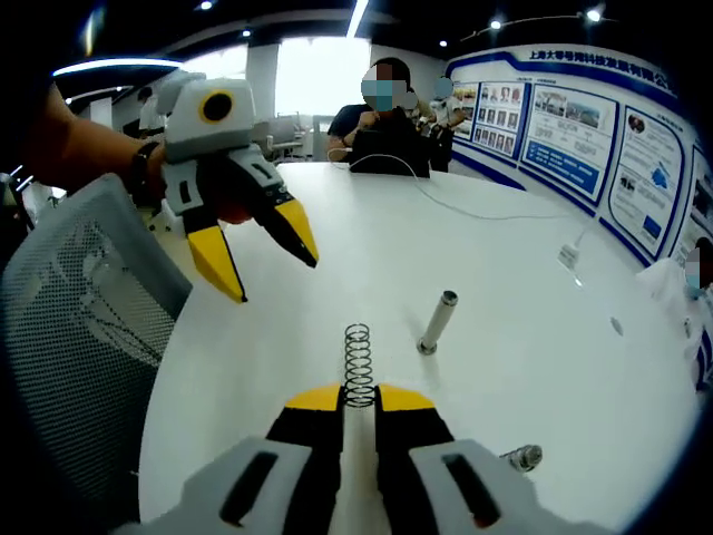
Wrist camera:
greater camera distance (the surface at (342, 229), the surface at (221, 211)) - The surface at (342, 229)
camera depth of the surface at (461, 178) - 68.0 cm
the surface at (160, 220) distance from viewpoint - 188.6 cm
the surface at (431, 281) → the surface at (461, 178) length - 60.0 cm
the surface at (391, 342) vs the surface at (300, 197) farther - The surface at (300, 197)
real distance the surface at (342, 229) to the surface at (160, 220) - 277.0 cm
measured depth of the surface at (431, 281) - 24.9 cm
